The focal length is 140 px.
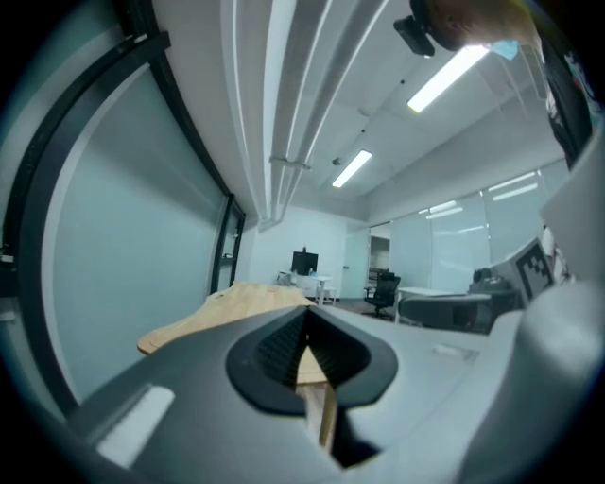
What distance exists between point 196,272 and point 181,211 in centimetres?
66.8

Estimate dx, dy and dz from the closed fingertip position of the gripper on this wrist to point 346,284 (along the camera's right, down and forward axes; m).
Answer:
(1.229, 1.335, 3.961)

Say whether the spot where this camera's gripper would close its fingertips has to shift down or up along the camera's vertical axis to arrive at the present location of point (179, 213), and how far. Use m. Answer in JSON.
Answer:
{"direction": "up", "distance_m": 0.234}

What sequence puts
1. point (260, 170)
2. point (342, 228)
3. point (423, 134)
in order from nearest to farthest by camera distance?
point (260, 170)
point (423, 134)
point (342, 228)

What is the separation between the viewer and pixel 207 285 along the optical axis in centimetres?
146.5

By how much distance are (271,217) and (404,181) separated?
3.61 m

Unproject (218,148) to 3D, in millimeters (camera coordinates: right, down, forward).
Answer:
(-649, -671, 874)

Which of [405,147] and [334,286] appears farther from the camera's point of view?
[334,286]

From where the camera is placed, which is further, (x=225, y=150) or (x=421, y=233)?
(x=421, y=233)

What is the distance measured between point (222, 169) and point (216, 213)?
0.57 metres

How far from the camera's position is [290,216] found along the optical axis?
156.10 inches

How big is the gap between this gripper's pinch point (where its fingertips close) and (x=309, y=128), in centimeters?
118.8

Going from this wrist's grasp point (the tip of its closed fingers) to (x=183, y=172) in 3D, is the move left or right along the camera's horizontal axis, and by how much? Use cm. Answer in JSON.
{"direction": "left", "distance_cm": 86.5}

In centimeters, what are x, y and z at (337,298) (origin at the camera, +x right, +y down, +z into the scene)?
(96.0, 177.3, 393.5)

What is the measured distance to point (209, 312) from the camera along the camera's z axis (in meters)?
0.61

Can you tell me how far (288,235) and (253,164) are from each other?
256.1cm

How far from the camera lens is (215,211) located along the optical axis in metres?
1.46

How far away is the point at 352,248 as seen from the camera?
14.102ft

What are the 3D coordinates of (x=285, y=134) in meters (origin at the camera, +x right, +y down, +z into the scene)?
(-0.153, -0.823, 0.986)

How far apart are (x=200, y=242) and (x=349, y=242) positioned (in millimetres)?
3901

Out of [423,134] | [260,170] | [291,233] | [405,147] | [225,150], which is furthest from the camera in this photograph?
[291,233]

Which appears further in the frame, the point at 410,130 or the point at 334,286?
the point at 334,286

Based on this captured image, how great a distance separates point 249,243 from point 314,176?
261.6cm

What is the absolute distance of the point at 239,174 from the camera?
1.23 m

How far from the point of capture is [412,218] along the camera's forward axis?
289.7 centimetres

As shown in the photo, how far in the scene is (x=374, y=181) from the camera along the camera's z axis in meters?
3.76

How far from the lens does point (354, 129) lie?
219.6cm
